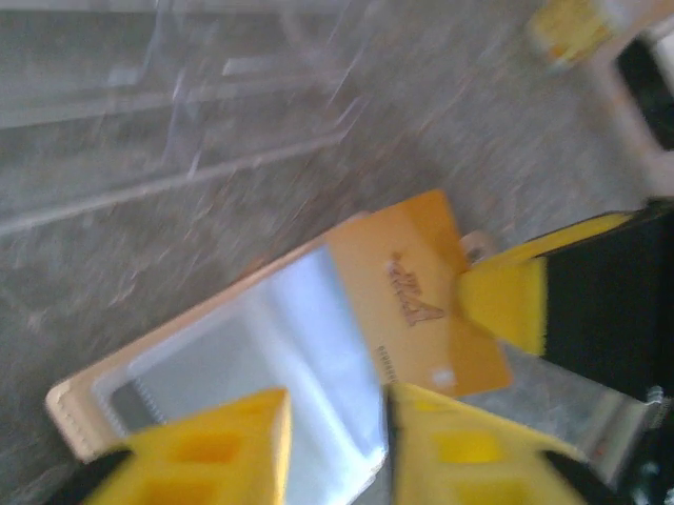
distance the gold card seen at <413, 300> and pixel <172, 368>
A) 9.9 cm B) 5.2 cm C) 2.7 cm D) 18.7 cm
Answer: A) 9.9 cm
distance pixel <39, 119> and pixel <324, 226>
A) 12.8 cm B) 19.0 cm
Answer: A) 12.8 cm
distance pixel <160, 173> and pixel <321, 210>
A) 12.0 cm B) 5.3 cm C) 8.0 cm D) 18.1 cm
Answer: C) 8.0 cm
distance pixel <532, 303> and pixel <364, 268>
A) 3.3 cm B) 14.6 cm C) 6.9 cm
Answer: C) 6.9 cm
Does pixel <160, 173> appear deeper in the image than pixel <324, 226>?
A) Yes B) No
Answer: B) No
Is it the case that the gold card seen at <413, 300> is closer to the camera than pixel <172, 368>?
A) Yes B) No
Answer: B) No
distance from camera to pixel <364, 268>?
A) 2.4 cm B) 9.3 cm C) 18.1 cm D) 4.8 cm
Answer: C) 18.1 cm
